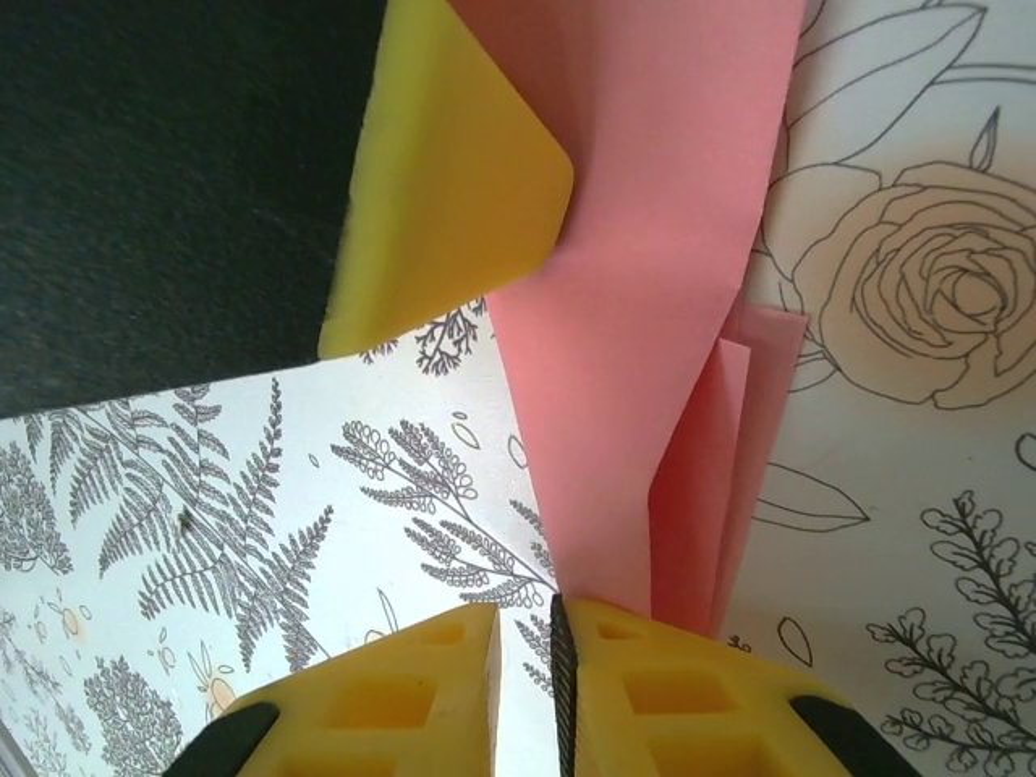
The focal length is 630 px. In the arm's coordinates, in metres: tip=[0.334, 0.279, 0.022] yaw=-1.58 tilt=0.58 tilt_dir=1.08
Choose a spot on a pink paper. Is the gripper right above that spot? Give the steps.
Pink paper: pixel (688, 501)
Where the gripper would land: (558, 601)
Offset right in the picture ≈ 0.020 m
Offset up in the picture ≈ 0.020 m
Picture right, in the arm's axes = (cos(yaw), sin(yaw)) = (cos(-1.58), sin(-1.58)) = (-0.009, -1.000)
Picture up, in the arm's axes = (-sin(yaw), cos(yaw)) = (1.000, -0.009)
Move = offset right × picture right + offset up × picture up = 0.020 × (-0.009, -1.000) + 0.020 × (1.000, -0.009) = (0.020, -0.020) m
Target = tip + move = (0.334, 0.279) + (0.020, -0.020) = (0.354, 0.259) m
Length of the move = √(0.020² + (-0.020)²) = 0.028 m
Lined up (within 0.02 m)? 0.028 ≥ 0.02, so no
